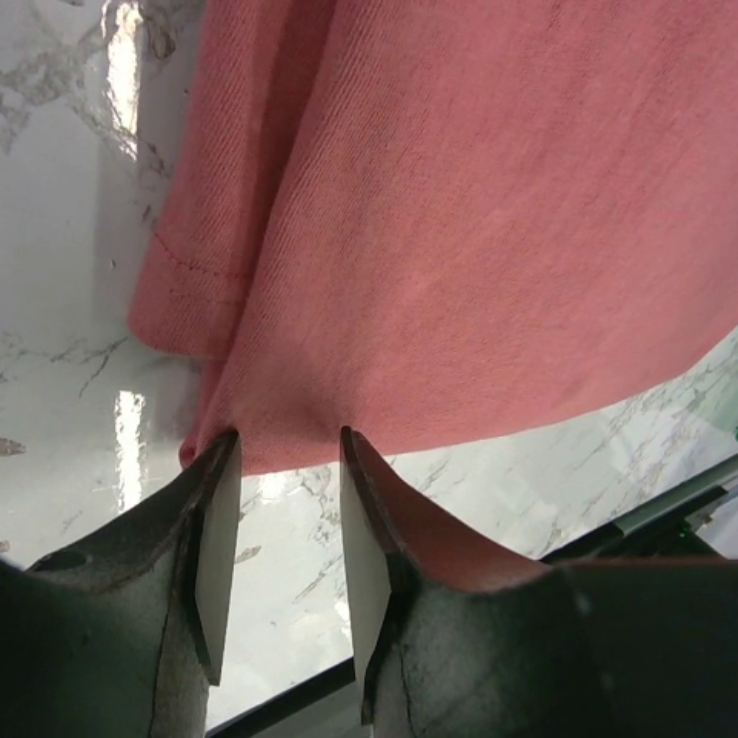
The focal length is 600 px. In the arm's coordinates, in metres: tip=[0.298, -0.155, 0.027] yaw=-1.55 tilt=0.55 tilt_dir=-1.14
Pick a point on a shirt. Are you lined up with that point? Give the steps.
Shirt: pixel (483, 231)
Where the gripper would land: (277, 435)
Offset right in the picture ≈ 0.051 m
Offset up in the picture ≈ 0.047 m
Picture right, in the arm's axes = (cos(yaw), sin(yaw)) = (cos(-1.55), sin(-1.55)) = (0.021, -1.000)
Picture up, in the arm's axes = (-sin(yaw), cos(yaw)) = (1.000, 0.021)
Move = offset right * picture right + offset up * picture up = 0.051 * (0.021, -1.000) + 0.047 * (1.000, 0.021) = (0.048, -0.050) m
Target = tip + move = (0.298, -0.155) + (0.048, -0.050) = (0.346, -0.205) m
Distance to move = sqrt(0.048^2 + (-0.050)^2) = 0.069 m
Lined up (within 0.02 m)? 0.069 >= 0.02, so no
